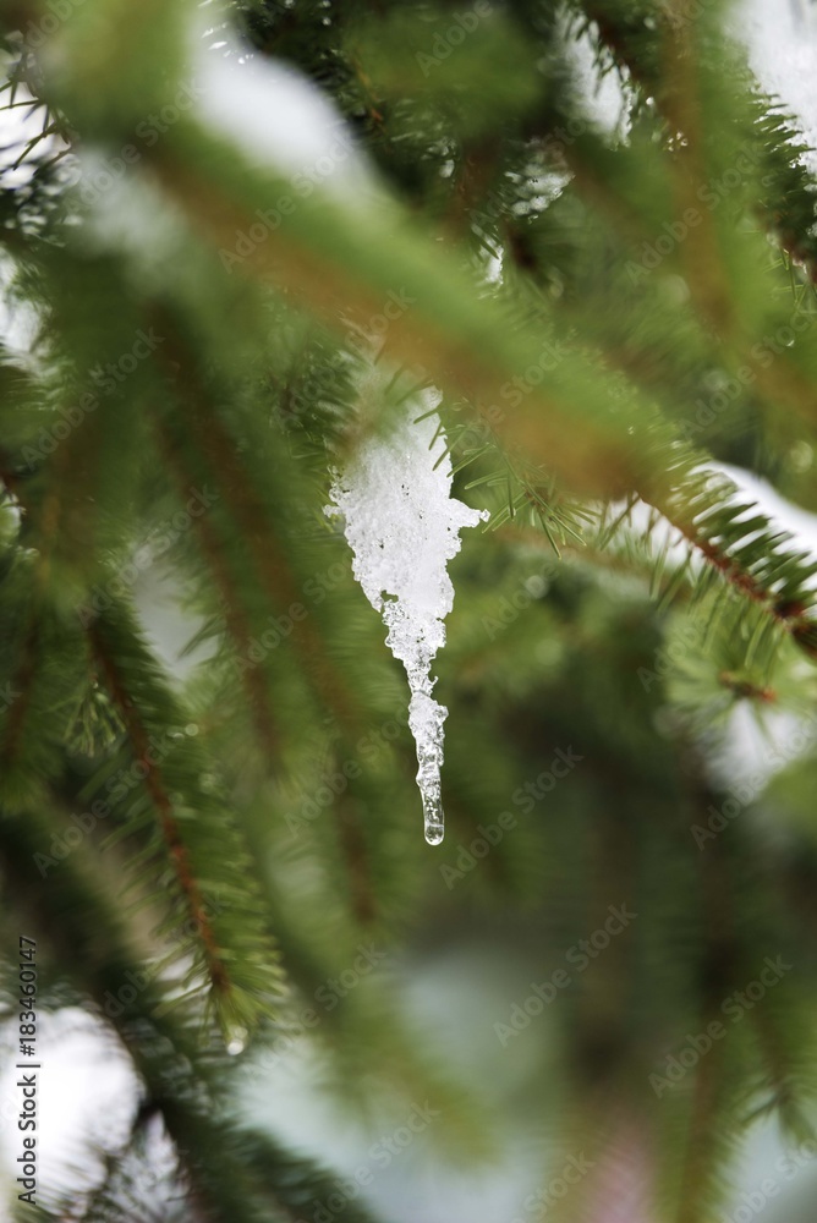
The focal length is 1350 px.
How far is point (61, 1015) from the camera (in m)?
0.345
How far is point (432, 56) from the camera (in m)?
0.262
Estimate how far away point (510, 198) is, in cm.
27.8
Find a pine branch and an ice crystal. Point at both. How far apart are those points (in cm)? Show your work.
Pine branch: pixel (162, 807), depth ≈ 26.2 cm
Ice crystal: pixel (407, 564), depth ≈ 24.3 cm
Offset in the image plane ≈ 6.7 cm
Depth offset = 26.2 - 24.3 = 1.9 cm
Straight-line distance = √(offset in the image plane² + depth offset²) = √(6.7² + 1.9²) = 7.0 cm
